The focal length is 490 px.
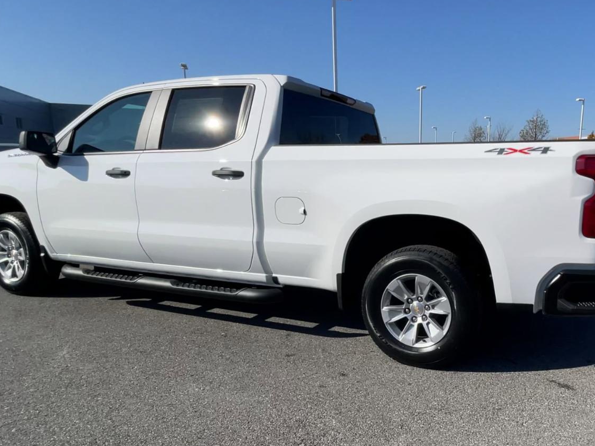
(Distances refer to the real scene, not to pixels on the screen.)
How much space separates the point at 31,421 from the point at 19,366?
0.84 metres

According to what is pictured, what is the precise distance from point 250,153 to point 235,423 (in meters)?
1.86

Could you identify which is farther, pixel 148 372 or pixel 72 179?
pixel 72 179

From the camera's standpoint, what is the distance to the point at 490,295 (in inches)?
138

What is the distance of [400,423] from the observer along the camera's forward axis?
2.61m

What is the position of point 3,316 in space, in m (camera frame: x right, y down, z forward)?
(-2.66, 0.85, 4.39)

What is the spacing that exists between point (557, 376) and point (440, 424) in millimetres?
1091

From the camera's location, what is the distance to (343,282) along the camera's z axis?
3409mm

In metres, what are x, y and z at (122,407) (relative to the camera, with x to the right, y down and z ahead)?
(-1.00, 1.05, 2.77)

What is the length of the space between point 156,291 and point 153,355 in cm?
66

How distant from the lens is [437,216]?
3091mm

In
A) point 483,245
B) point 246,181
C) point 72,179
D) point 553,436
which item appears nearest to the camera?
point 553,436

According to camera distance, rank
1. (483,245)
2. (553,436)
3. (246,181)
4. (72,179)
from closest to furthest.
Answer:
(553,436) → (483,245) → (246,181) → (72,179)

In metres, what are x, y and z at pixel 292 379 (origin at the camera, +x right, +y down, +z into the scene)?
(-0.03, 1.00, 3.12)

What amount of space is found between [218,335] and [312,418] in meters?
1.43

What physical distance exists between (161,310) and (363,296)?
6.95ft

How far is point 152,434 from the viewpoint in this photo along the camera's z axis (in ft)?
8.20

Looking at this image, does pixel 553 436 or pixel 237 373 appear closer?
pixel 553 436

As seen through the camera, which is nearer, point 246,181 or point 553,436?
point 553,436

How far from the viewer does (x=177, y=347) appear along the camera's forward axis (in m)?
3.64

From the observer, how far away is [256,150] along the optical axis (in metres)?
3.58

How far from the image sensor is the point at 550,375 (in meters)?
3.18

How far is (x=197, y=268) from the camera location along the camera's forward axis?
393cm
